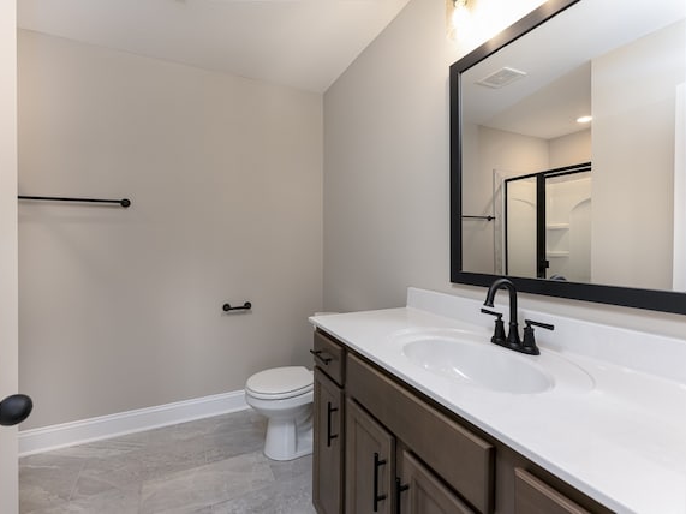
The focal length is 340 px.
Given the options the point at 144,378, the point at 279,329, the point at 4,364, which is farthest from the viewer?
the point at 279,329

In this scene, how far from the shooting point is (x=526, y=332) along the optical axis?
1.02 metres

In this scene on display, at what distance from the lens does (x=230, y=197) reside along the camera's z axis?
7.76 ft

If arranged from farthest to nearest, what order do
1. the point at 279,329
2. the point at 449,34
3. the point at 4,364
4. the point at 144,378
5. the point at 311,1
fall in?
the point at 279,329, the point at 144,378, the point at 311,1, the point at 449,34, the point at 4,364

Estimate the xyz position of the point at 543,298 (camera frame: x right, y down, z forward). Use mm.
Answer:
(661, 137, 1119)

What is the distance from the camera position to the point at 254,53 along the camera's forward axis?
2112mm

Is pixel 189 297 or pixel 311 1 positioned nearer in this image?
pixel 311 1

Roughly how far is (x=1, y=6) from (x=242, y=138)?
1451mm

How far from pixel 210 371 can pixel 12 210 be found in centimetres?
161

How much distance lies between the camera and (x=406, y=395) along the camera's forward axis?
33.8 inches

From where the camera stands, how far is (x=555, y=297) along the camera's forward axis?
3.52 ft

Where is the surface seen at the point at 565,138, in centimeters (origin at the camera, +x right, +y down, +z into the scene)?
(69, -37, 105)

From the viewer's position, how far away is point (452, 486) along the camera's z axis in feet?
2.38

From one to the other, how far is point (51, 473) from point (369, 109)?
8.66 ft

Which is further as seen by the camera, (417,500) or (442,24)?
(442,24)

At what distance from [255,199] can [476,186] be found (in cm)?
160

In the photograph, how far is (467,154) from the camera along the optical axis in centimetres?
139

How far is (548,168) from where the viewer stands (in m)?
1.10

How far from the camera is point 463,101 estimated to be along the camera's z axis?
1.40 m

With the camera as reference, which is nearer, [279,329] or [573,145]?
[573,145]

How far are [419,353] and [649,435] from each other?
0.64 m

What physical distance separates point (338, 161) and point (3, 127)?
1.77 metres

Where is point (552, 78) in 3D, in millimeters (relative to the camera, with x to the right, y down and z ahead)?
(686, -586, 1117)
